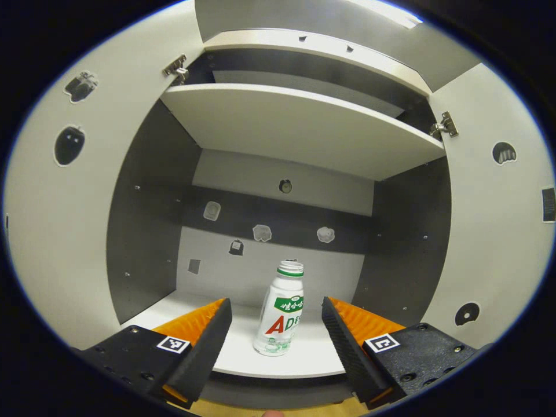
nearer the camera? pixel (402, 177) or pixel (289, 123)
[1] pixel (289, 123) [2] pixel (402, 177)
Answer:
1
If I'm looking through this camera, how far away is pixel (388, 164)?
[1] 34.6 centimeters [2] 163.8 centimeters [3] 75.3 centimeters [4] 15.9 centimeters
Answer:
1
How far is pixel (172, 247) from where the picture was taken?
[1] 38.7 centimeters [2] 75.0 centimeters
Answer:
1
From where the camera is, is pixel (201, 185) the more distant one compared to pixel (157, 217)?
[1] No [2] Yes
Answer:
2
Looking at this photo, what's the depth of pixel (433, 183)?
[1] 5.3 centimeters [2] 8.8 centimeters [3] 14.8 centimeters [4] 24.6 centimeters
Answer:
4
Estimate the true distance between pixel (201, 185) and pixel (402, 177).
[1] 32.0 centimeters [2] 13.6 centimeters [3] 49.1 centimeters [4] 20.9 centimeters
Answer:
3
